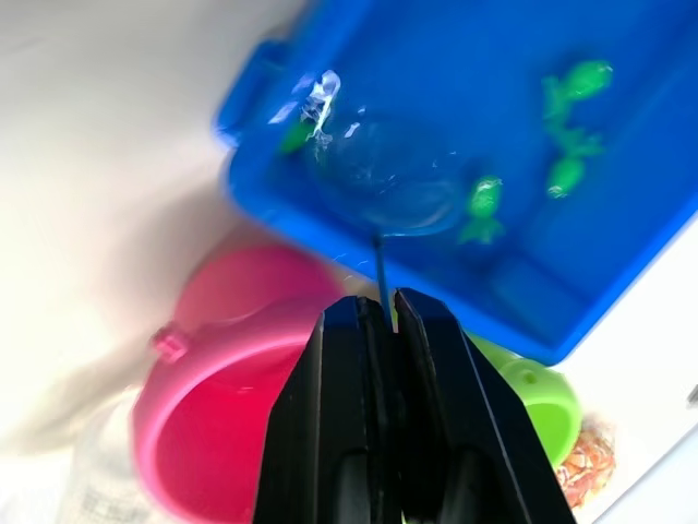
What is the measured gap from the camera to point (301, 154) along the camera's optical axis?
7.16 inches

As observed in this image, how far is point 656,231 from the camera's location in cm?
21.4

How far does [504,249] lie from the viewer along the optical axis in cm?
25.9

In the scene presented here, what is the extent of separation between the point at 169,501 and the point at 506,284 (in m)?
0.205

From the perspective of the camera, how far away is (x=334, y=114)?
0.180 metres

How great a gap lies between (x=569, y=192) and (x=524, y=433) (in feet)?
0.731

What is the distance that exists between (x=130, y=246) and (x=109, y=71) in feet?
0.251

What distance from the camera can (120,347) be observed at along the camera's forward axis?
0.722ft

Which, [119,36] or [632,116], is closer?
[119,36]

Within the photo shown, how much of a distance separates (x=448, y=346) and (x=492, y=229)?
0.195m

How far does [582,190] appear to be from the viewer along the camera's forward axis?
0.799 ft

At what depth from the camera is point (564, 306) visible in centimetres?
23.6

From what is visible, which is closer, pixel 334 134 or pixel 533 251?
pixel 334 134

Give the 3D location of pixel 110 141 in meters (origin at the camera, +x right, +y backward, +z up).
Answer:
(-0.099, -0.175, 0.050)

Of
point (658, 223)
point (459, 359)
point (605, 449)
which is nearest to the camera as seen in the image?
point (459, 359)

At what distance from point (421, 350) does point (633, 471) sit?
0.667 m

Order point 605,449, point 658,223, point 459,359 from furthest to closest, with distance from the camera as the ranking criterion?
point 605,449, point 658,223, point 459,359

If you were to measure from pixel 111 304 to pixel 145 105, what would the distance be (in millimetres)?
98

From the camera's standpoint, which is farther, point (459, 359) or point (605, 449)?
point (605, 449)

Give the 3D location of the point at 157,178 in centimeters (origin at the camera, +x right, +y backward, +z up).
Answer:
(-8.5, -18.9, 3.6)

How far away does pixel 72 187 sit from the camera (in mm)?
179

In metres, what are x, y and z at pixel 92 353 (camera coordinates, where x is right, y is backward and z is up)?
(-0.132, -0.216, -0.047)

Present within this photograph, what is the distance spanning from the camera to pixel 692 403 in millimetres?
519
